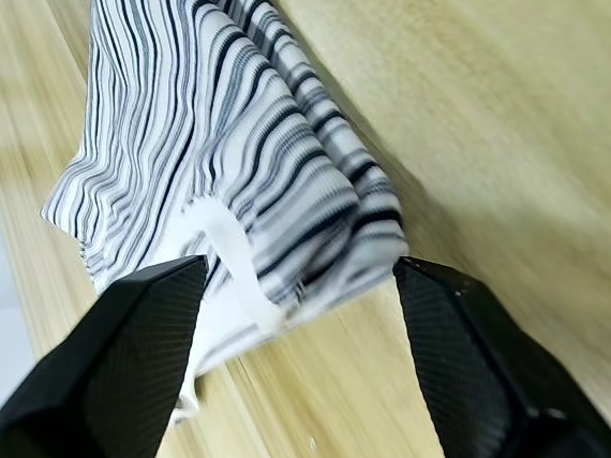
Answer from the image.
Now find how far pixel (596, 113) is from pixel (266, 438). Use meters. Straight line: 0.181 m.
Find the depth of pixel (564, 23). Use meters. I'd say 0.074 m.
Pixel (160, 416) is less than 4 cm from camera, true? No
